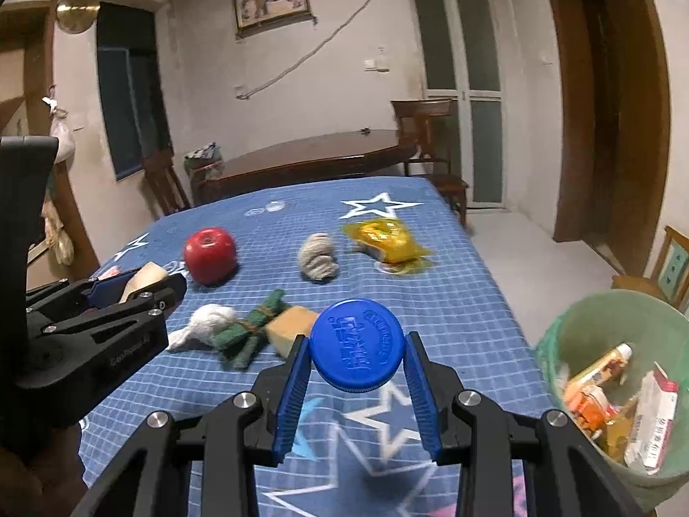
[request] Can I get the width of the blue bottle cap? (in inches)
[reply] 1.4 inches
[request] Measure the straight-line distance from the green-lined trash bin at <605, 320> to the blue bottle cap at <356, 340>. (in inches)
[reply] 13.0 inches
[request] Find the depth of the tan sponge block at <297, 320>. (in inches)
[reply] 9.5 inches
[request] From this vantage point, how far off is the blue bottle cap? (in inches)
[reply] 4.4 inches
